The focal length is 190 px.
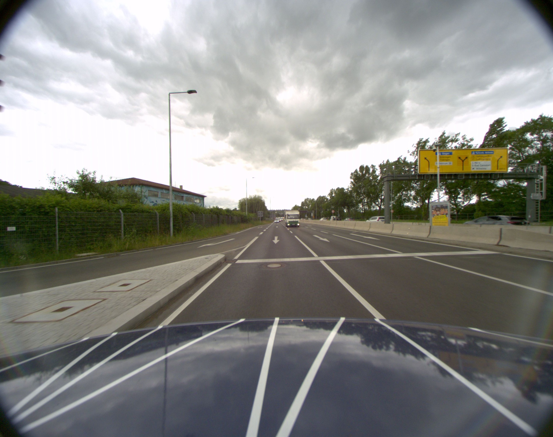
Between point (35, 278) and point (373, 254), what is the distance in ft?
44.0

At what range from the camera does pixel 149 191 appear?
147ft

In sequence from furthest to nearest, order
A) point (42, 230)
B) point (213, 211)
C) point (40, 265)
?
point (213, 211), point (42, 230), point (40, 265)

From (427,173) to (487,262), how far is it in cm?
1633

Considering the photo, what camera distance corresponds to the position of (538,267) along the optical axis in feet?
20.1

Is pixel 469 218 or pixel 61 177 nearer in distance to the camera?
pixel 61 177

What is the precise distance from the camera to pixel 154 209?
14.3 metres

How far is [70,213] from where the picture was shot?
10.0 m

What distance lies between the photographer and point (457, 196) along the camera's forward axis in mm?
36073

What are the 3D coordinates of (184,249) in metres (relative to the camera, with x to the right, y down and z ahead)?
(-5.62, 1.78, 11.77)

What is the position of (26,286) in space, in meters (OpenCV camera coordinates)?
(-7.37, 1.93, 5.70)

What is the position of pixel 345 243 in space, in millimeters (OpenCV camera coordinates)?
(4892, 1639, 14083)

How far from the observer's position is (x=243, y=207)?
78.5 meters

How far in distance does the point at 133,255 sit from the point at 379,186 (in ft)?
210

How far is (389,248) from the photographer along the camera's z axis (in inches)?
435

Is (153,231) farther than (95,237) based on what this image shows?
Yes

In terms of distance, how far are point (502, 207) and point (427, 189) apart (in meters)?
10.4

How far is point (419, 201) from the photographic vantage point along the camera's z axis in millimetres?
45197

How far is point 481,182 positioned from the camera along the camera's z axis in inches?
1003

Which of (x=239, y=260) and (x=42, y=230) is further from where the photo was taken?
(x=42, y=230)

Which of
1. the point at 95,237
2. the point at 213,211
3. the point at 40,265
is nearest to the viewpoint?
the point at 40,265

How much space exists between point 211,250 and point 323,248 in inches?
264

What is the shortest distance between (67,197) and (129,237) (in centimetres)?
536
